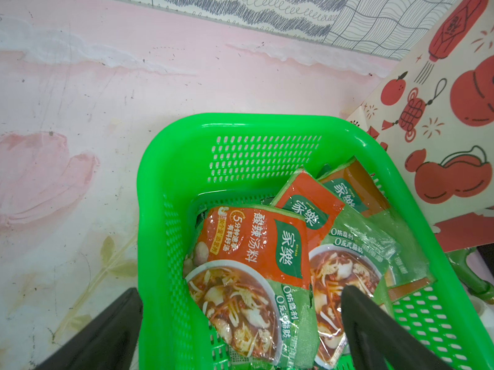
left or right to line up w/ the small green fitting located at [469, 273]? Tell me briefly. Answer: Right, that's it.
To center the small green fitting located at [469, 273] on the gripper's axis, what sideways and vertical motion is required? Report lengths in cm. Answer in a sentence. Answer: It's 33 cm to the right and 16 cm down.
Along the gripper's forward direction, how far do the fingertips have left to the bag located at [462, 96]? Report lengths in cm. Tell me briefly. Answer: The bag located at [462, 96]: 14 cm.
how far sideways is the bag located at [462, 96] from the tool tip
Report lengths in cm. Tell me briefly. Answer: Something like 21 cm to the right.
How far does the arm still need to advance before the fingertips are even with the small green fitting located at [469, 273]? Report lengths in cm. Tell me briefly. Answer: About 15 cm.
